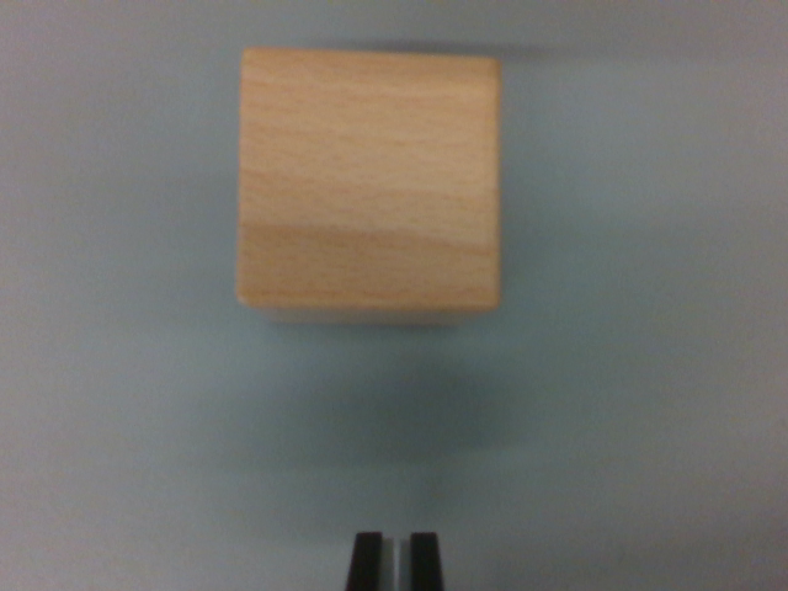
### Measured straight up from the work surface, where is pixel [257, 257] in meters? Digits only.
0.040

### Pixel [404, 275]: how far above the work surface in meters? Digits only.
0.040

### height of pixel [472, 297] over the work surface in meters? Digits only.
0.040

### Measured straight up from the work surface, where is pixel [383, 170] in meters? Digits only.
0.041

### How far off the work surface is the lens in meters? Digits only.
0.169

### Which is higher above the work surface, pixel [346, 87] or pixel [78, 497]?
pixel [346, 87]

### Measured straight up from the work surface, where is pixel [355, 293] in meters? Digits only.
0.039

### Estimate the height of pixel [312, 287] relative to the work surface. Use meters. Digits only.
0.039

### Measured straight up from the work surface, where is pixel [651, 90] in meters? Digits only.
0.000

